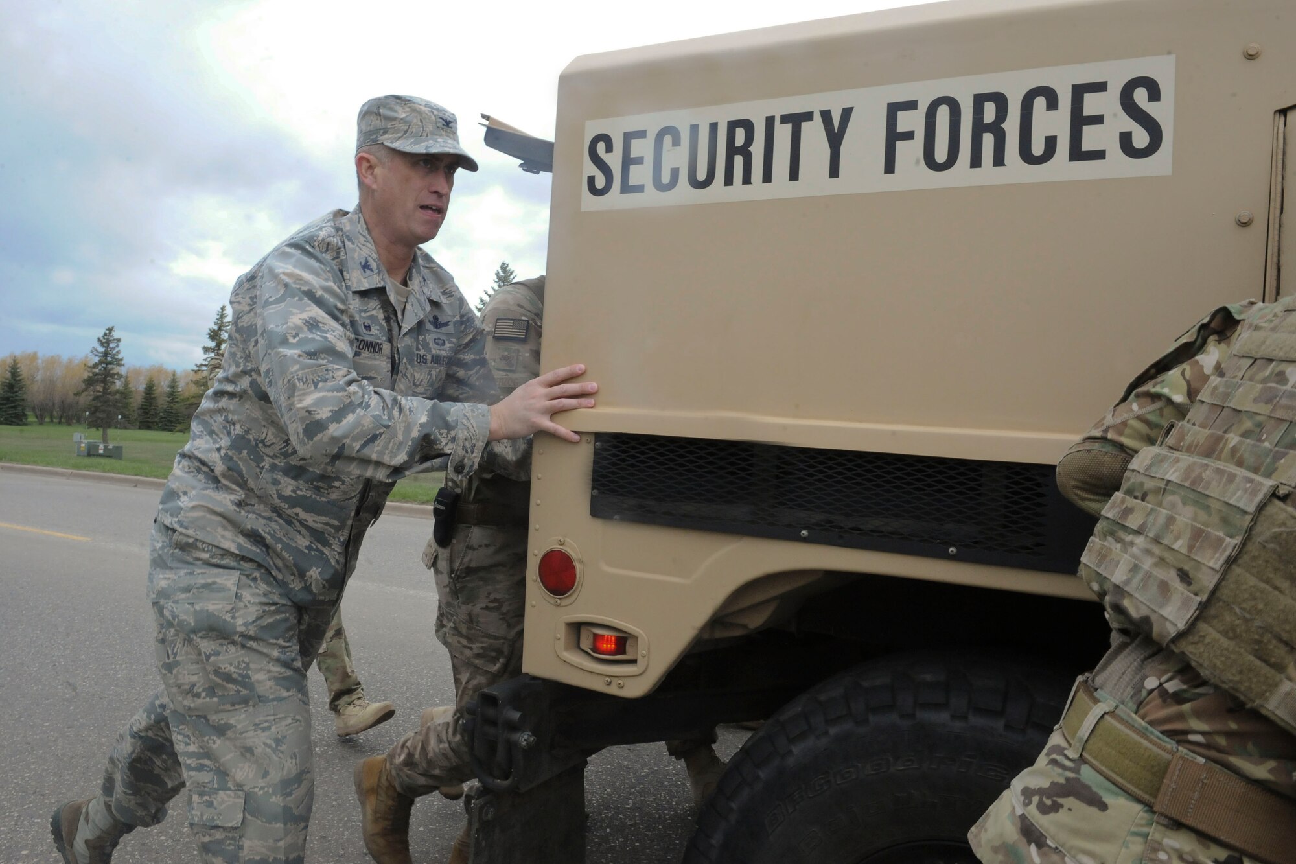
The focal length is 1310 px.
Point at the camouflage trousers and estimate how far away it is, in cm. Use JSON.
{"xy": [468, 642], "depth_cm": 322.9}
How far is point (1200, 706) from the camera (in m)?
1.75
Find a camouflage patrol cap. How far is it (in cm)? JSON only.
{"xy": [409, 128], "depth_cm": 281.6}
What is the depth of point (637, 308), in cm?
242.7
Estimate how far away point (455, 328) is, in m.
3.05
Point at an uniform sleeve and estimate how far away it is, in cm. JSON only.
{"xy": [334, 384], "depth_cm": 257.3}
